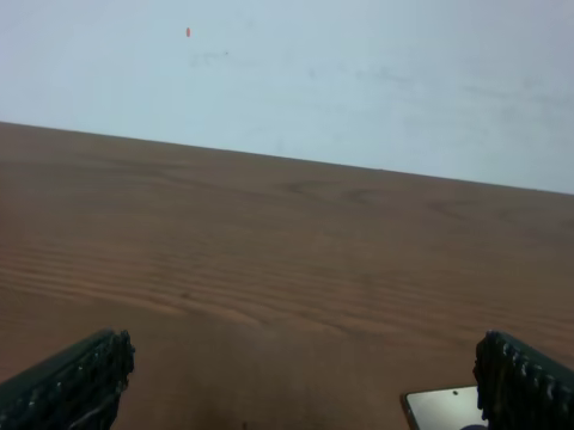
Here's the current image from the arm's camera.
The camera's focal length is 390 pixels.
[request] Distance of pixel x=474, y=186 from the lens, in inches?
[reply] ~23.3in
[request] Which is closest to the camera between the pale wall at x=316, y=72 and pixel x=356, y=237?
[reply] Pixel x=356, y=237
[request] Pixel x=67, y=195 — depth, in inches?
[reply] ~18.1in
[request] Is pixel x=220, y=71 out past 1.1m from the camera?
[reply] No
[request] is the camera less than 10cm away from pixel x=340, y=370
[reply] No
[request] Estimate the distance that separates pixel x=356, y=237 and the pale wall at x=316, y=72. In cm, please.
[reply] ~25.6cm
